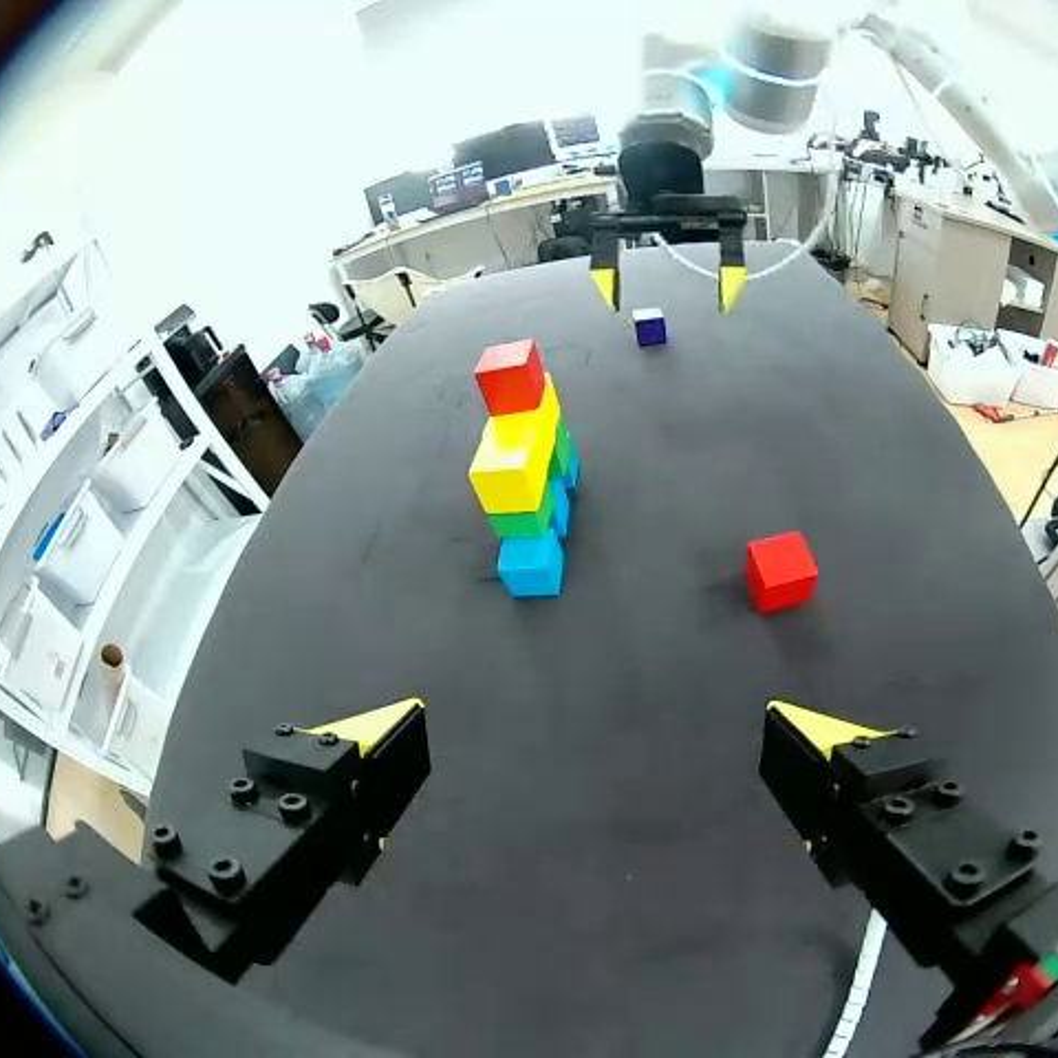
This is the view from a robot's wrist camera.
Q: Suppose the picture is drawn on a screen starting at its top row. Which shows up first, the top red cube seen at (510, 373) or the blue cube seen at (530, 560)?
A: the top red cube
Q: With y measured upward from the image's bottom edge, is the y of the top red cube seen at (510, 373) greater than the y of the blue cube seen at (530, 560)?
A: yes
